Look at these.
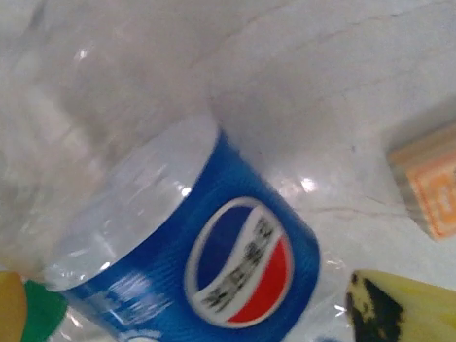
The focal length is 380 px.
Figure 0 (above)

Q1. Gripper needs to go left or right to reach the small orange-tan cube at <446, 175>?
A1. right

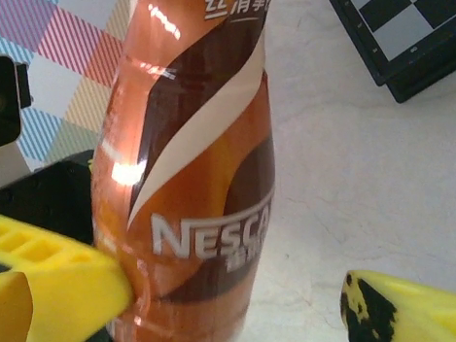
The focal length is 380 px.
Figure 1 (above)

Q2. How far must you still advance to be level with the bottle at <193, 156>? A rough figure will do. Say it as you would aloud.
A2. two centimetres

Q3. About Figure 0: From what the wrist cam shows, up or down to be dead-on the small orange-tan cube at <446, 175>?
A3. up

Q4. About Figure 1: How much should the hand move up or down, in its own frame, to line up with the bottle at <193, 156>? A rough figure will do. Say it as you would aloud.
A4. three centimetres up

